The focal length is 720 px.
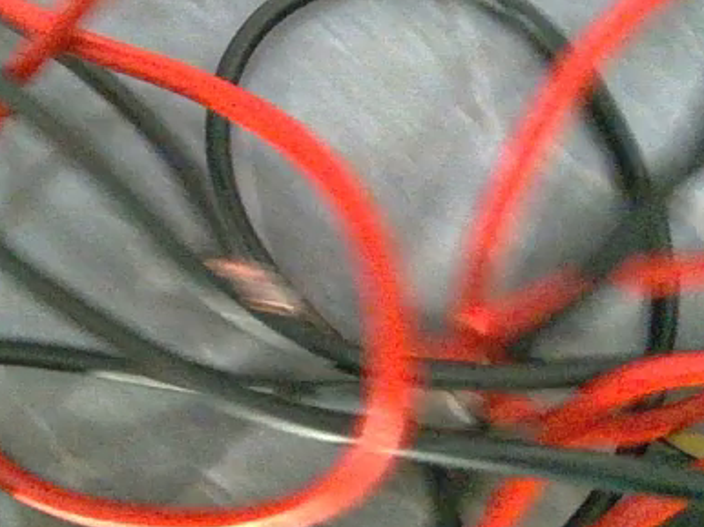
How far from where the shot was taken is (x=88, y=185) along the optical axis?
3.67 inches

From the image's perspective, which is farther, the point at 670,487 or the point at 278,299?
the point at 278,299

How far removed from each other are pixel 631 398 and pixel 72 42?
0.084 m

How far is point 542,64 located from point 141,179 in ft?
0.185

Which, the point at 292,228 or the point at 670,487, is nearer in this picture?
the point at 670,487

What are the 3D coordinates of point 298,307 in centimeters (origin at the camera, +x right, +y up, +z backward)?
(-0.7, -0.6, -9.6)

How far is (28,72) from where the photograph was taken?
91 millimetres

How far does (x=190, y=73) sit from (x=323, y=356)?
0.131 ft

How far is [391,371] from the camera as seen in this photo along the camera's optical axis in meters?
0.082

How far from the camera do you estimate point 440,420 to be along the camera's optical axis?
9.7cm

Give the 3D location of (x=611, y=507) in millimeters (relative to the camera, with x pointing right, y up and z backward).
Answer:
(34, -32, -99)

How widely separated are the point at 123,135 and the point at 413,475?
0.195 feet

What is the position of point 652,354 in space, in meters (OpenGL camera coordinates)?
(0.038, -0.011, -0.096)

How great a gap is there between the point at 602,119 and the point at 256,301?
2.06 inches

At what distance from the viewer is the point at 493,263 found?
98 mm

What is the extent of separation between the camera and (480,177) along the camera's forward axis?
97 mm

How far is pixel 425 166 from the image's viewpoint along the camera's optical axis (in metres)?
0.097

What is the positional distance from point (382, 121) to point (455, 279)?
0.077ft

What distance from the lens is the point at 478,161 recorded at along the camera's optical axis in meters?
0.097

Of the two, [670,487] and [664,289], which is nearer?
[670,487]

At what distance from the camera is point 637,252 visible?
9.7 cm
